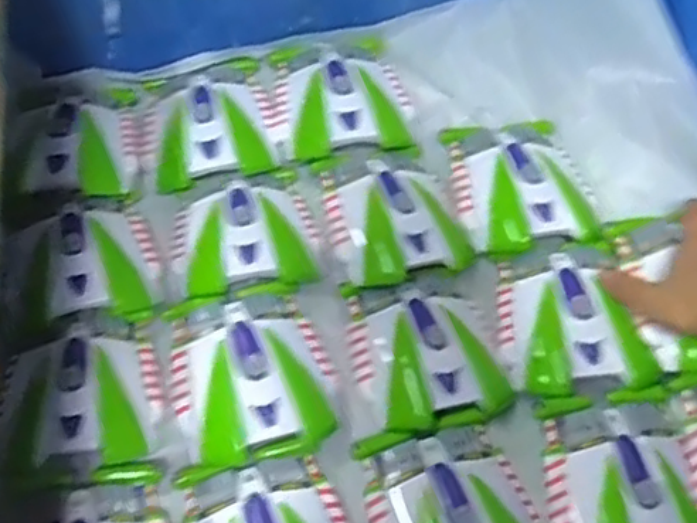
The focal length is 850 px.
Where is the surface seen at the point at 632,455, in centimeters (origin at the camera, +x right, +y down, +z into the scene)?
(17.5, 12.0, 53.3)

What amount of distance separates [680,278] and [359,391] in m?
0.216

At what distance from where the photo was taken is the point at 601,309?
577mm

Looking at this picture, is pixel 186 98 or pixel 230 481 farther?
pixel 186 98

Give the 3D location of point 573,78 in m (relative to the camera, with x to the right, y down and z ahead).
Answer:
(0.179, -0.146, 0.682)

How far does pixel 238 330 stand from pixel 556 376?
0.692 ft

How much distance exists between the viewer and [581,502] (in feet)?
1.706

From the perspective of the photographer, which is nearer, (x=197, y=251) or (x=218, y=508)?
(x=218, y=508)

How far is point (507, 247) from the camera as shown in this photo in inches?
24.07

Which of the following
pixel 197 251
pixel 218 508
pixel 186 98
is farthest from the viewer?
pixel 186 98

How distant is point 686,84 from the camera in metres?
0.647

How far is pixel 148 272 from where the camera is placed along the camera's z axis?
59.8 centimetres

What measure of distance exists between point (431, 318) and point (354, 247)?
0.248 ft

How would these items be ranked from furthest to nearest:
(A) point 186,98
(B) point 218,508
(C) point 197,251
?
(A) point 186,98, (C) point 197,251, (B) point 218,508

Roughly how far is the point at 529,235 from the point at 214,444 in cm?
26.4

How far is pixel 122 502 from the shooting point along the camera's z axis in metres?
0.513

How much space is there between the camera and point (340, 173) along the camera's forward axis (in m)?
0.635

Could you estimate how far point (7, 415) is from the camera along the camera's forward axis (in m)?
0.540

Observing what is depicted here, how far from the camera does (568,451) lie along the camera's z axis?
0.534 metres

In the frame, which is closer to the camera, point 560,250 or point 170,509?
point 170,509

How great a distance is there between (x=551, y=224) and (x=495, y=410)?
14.2 centimetres

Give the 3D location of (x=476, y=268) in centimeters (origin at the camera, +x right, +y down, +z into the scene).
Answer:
(9.3, 0.5, 62.4)

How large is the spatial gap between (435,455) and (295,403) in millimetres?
95
